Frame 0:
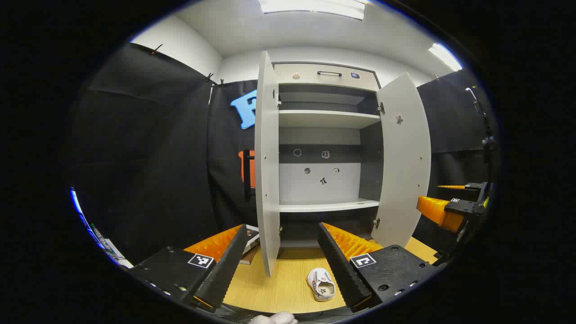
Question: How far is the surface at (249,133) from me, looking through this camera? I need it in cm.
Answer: 94.3 centimeters

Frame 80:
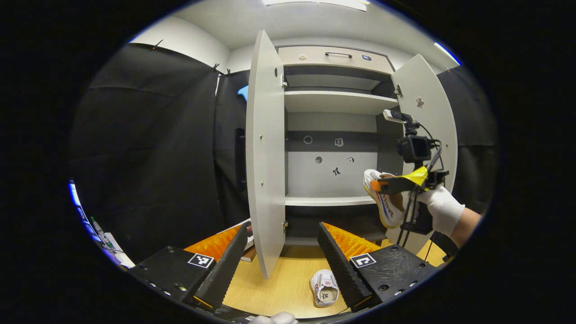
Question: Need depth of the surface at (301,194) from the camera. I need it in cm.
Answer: 69.0 centimeters

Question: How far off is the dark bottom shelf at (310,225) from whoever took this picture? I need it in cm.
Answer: 61.5 centimeters

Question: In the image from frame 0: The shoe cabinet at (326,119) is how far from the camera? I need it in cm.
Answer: 61.1 centimeters

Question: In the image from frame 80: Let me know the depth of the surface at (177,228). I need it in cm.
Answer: 54.3 centimeters

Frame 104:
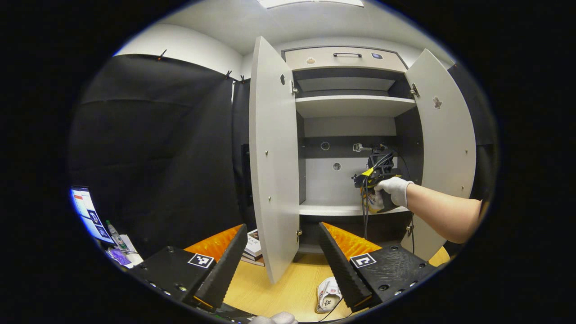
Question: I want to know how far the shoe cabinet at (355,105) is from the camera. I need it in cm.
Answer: 46.7 centimeters

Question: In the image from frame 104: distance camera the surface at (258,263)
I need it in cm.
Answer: 49.1 centimeters

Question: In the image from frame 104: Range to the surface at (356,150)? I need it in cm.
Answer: 61.5 centimeters

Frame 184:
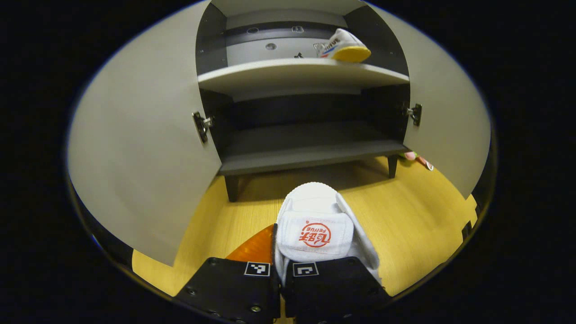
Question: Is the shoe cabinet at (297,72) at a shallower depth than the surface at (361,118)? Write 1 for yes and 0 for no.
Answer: 1

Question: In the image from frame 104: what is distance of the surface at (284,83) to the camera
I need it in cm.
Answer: 35.0 centimeters

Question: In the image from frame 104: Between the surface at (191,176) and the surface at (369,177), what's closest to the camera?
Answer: The surface at (369,177)

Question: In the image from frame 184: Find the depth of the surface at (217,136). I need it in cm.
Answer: 30.1 centimeters

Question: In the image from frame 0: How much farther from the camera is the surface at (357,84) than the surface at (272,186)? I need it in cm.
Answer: 12.4 centimeters

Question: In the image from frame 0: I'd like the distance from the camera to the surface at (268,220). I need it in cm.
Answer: 33.9 centimeters

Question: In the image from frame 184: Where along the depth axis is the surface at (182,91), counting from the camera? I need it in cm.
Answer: 14.5 centimeters

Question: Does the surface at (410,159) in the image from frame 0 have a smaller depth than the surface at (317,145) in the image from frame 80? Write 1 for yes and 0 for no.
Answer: 1

